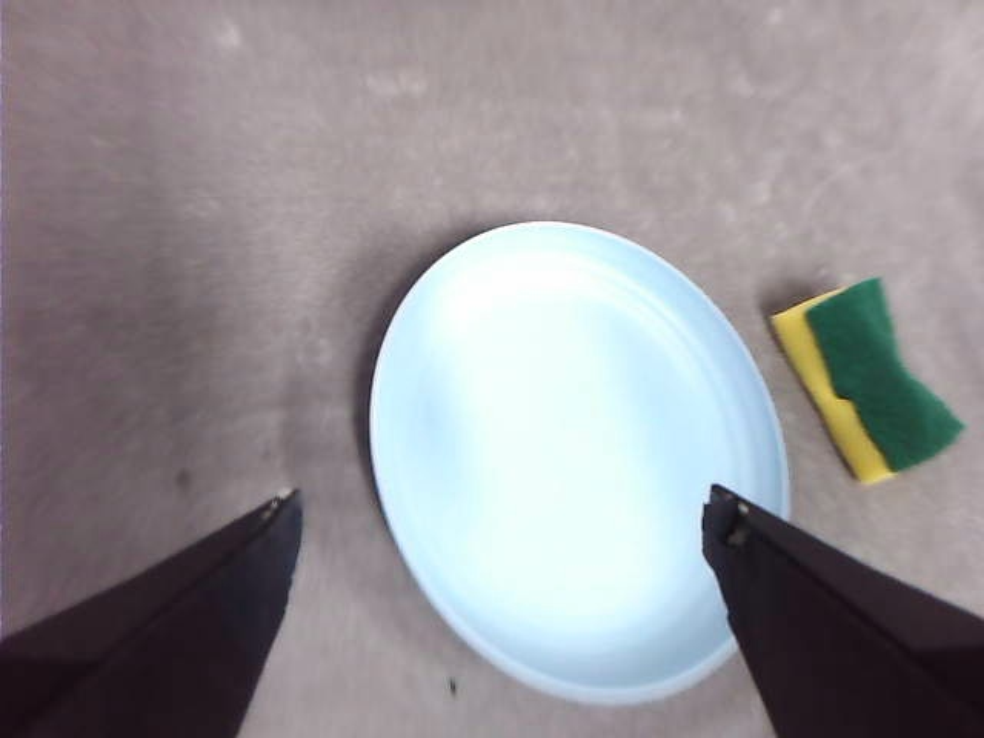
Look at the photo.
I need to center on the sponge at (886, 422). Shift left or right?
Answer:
right
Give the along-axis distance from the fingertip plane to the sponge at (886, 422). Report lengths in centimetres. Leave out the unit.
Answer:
22.6
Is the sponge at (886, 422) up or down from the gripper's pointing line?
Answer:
down
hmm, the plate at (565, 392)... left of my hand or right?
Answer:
right
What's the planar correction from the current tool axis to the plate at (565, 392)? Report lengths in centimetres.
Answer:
2.8 to the right; 5.0 down
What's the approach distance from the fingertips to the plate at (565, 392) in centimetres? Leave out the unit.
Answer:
18.2
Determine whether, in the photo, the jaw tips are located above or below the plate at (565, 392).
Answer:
below
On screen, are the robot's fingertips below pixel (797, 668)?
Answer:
no
